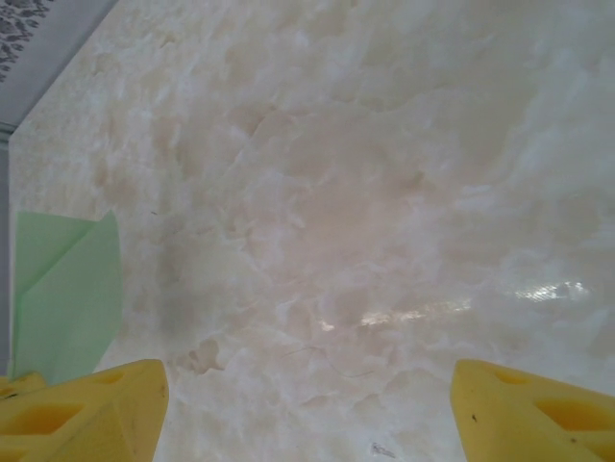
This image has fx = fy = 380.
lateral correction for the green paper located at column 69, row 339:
left
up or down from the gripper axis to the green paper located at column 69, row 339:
down
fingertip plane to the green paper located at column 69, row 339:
135 mm
